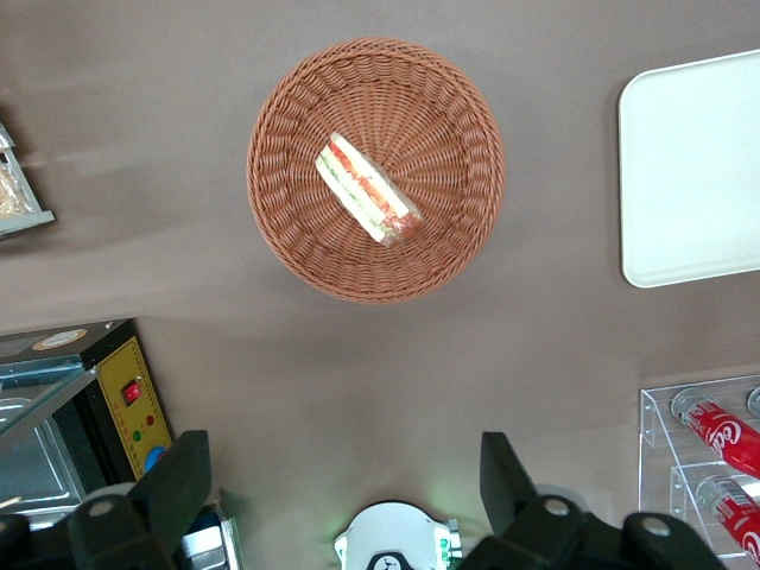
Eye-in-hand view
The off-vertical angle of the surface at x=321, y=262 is 33 deg.
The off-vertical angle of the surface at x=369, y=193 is 46 deg.
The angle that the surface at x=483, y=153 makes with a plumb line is 23 deg.
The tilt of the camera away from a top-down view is 17 deg.
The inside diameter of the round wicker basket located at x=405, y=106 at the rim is 11 inches.
